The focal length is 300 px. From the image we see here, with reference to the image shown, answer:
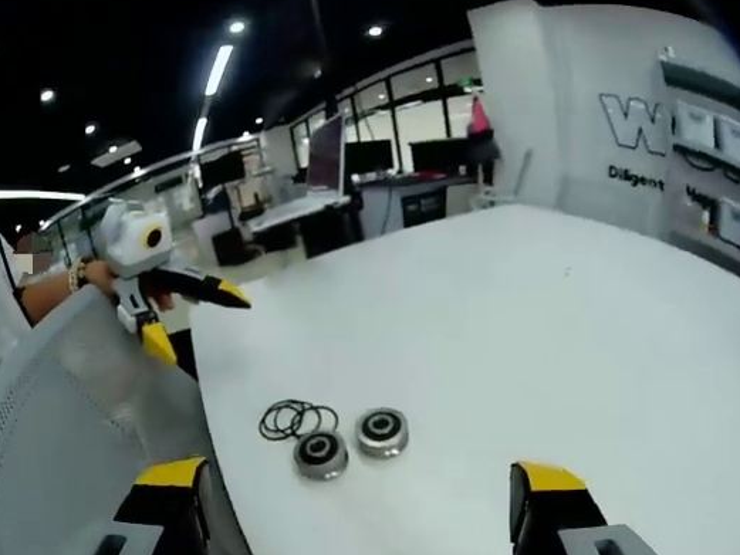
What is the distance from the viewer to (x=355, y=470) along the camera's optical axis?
19.3 cm

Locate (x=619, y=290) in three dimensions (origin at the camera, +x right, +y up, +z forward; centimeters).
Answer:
(43.1, -0.4, 38.6)

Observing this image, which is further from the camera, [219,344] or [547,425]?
[219,344]

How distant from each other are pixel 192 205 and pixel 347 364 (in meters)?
5.471

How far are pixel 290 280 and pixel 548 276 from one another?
487mm

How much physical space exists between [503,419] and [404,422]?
0.289 ft

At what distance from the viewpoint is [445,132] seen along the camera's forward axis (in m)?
3.356

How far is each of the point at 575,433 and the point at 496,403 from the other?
0.266 ft

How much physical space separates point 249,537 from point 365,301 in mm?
356

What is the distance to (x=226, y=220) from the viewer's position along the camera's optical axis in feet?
11.560

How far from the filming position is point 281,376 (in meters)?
0.310

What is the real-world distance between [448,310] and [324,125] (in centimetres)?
69.8

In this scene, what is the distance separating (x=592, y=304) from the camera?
0.361 metres

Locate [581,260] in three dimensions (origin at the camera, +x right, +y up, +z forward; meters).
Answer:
(0.442, 0.051, 0.517)

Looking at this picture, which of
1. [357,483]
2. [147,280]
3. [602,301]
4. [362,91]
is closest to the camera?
[357,483]

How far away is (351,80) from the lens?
380.0cm

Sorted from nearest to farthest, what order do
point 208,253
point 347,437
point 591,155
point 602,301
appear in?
point 347,437, point 602,301, point 591,155, point 208,253

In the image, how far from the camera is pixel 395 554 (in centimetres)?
12.5

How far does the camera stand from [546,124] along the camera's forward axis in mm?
1809

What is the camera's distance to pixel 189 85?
2708 millimetres

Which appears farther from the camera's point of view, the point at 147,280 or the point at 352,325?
the point at 352,325

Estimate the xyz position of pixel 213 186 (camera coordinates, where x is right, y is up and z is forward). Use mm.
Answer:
(-1987, 1234, 3397)

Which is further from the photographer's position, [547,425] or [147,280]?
[147,280]
